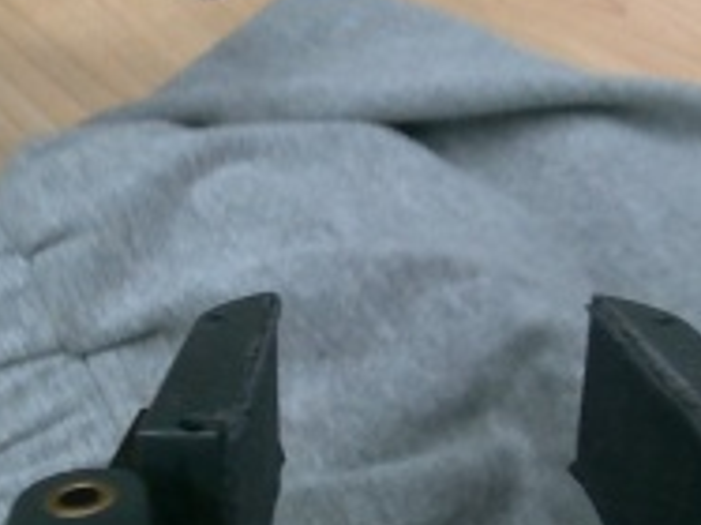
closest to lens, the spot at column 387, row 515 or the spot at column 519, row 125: spot at column 387, row 515
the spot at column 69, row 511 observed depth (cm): 6.3
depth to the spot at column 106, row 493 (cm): 6.5
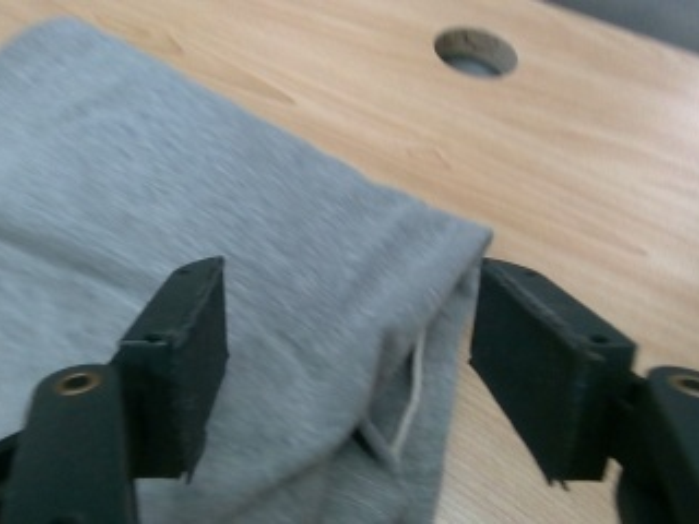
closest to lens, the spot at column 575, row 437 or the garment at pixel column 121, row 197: spot at column 575, row 437
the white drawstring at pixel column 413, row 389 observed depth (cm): 15.2
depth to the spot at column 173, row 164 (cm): 15.1
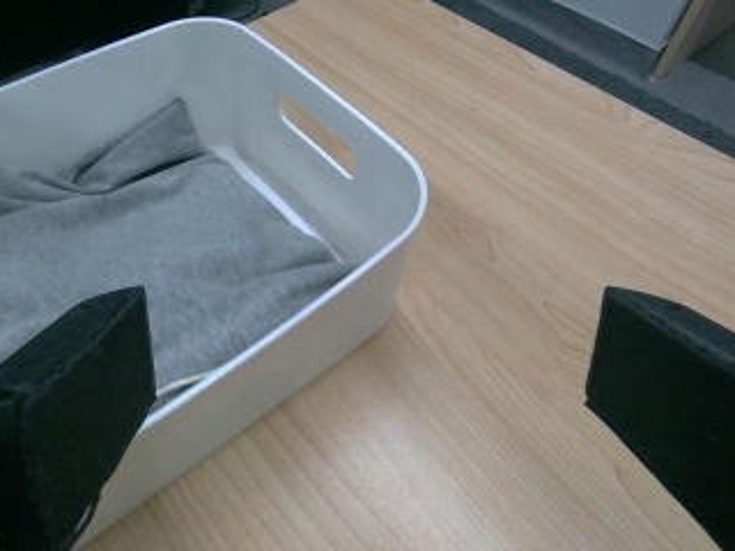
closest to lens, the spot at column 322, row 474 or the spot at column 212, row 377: spot at column 212, row 377
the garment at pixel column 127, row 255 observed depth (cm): 25.1
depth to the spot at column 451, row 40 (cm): 43.4
